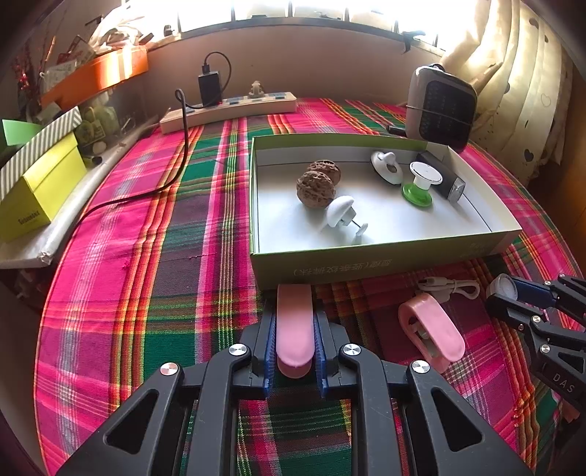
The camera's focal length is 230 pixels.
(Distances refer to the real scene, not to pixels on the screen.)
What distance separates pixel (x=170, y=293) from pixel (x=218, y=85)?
0.36 m
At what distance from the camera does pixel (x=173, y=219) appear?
0.18 m
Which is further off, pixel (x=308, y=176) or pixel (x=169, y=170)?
pixel (x=169, y=170)
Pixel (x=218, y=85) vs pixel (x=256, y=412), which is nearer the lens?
pixel (x=256, y=412)
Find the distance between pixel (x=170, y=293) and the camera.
0.13 m
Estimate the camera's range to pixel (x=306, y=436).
0.08 m
